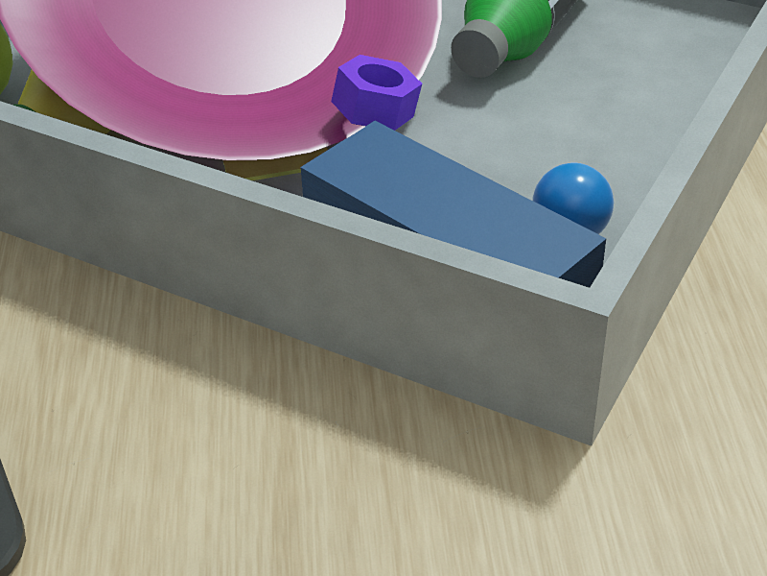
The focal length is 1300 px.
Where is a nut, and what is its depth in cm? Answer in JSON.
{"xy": [376, 91], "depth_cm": 65.3}
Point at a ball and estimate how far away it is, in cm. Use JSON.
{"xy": [576, 195], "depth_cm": 61.9}
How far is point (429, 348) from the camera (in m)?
0.563
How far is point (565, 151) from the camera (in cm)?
70.5
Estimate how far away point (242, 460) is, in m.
0.549
